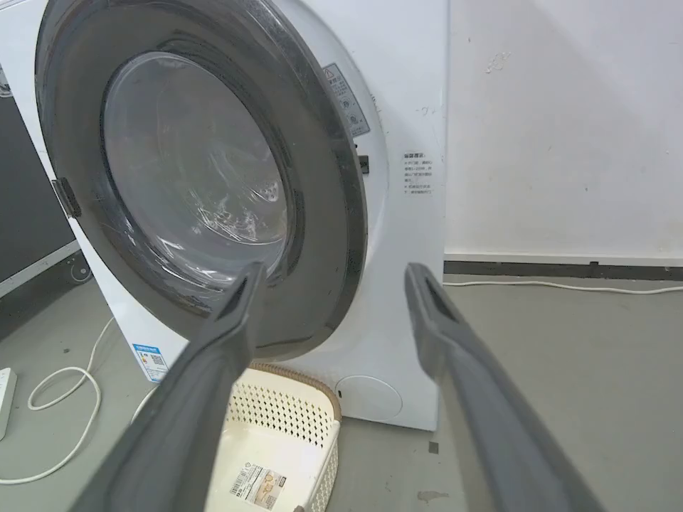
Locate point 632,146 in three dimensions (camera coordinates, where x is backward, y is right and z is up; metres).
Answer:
(-0.798, 0.665, 0.250)

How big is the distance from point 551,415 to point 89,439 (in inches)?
35.42

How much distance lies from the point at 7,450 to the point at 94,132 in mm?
719

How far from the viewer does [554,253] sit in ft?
3.133

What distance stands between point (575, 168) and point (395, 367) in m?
0.683

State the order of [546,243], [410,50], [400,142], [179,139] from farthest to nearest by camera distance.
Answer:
[546,243], [179,139], [400,142], [410,50]

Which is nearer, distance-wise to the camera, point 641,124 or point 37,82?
point 37,82

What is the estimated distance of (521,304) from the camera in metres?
0.916

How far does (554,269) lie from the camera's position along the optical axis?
96.7 centimetres

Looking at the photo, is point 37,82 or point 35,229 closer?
point 37,82

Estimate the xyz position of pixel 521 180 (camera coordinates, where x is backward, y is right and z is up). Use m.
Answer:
(-0.890, 0.452, 0.191)

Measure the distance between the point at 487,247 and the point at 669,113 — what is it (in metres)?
0.488

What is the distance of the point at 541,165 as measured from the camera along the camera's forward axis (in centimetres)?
86.1

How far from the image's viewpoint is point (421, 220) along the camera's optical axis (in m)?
0.416

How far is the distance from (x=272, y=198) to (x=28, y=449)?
0.764m

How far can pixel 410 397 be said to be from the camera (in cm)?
57.2

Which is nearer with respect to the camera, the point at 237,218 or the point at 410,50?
the point at 410,50

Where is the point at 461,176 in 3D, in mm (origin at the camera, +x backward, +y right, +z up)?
(-923, 313, 210)

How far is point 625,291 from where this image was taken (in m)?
0.899

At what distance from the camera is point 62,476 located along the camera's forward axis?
0.611 meters

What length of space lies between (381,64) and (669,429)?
75.1 centimetres

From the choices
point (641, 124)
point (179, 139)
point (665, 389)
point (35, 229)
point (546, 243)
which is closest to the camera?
point (179, 139)

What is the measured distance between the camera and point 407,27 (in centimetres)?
32.9
